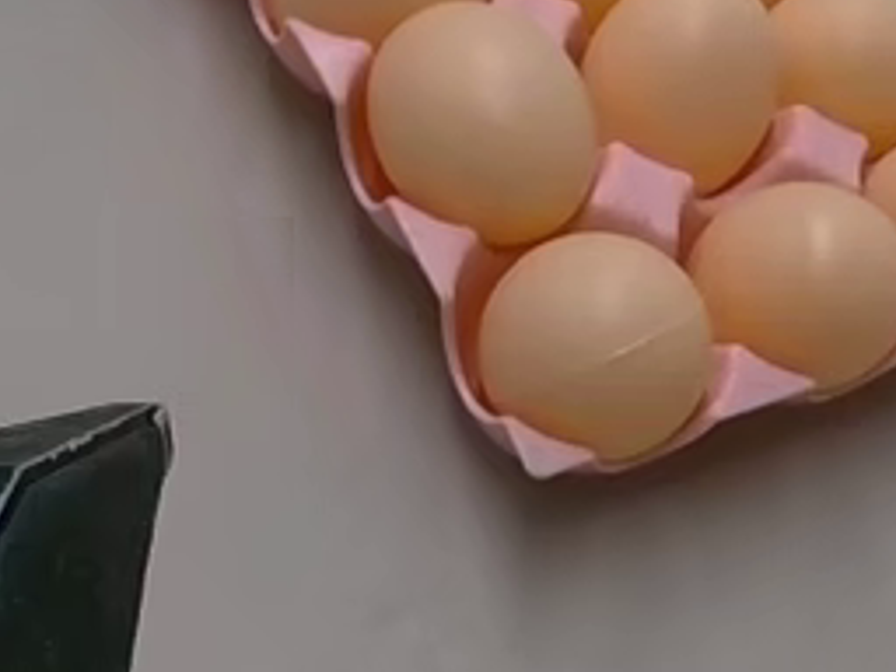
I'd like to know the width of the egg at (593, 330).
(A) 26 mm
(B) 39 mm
B

